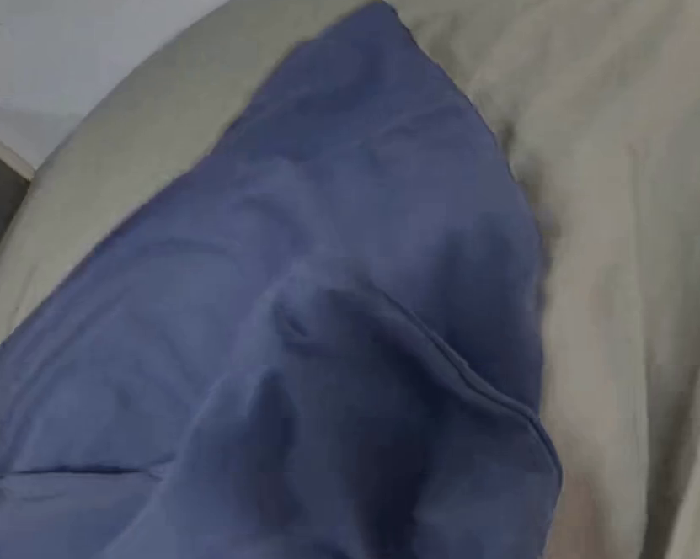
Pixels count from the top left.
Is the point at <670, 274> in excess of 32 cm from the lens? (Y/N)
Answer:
N
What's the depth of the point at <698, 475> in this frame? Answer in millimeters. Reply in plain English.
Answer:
The distance from the camera to the point at <698, 475> is 108 mm.
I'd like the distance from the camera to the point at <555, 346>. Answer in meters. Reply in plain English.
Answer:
From where the picture was taken, the point at <555, 346> is about 0.159 m away.
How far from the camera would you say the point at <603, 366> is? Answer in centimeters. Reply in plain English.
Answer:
Measured from the camera, the point at <603, 366> is 14.6 cm away.
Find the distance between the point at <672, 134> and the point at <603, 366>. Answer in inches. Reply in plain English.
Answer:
distance from the point at <672, 134> to the point at <603, 366> is roughly 5.1 in
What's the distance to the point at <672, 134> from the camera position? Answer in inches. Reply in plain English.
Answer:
The distance between the lens and the point at <672, 134> is 7.5 in.
